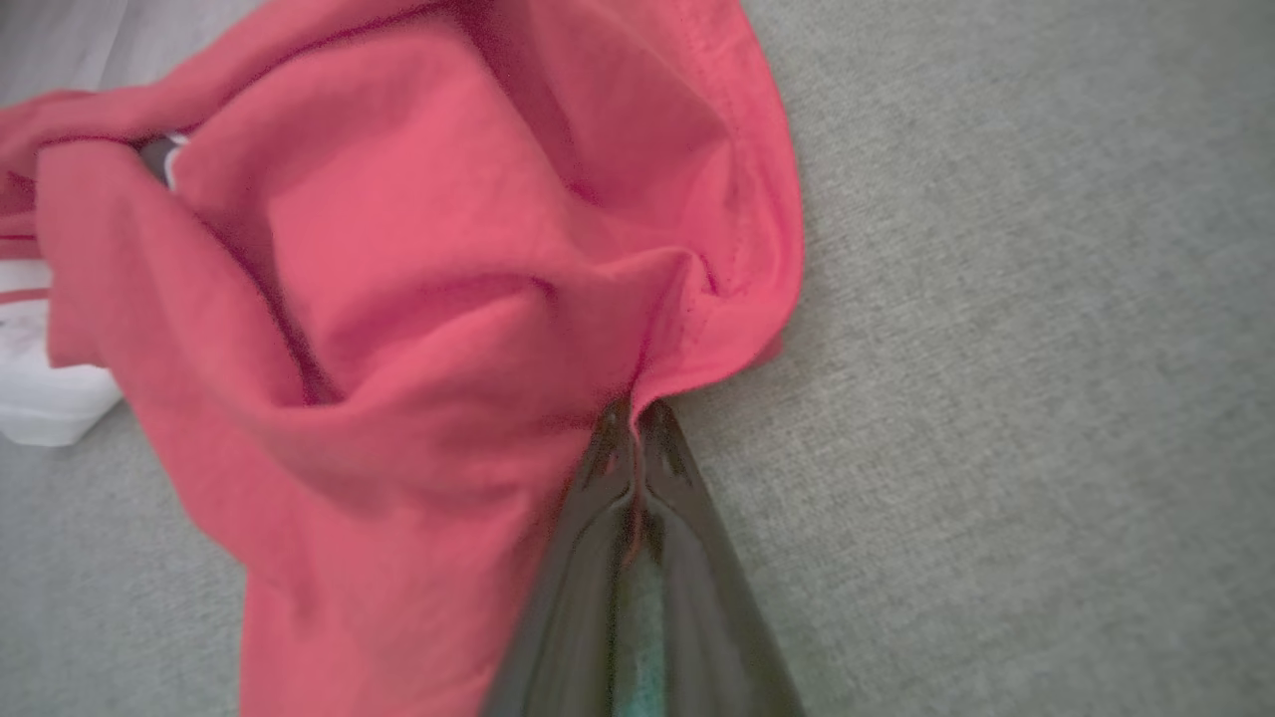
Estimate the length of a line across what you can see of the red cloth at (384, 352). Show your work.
Real size ≈ 14.9 cm
Endpoints: (154, 446), (796, 185)
Apparent size = √((796 − 154)² + (446 − 185)²) = 693 px
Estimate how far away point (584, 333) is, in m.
0.089
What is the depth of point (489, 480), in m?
0.084
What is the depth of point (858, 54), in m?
0.123
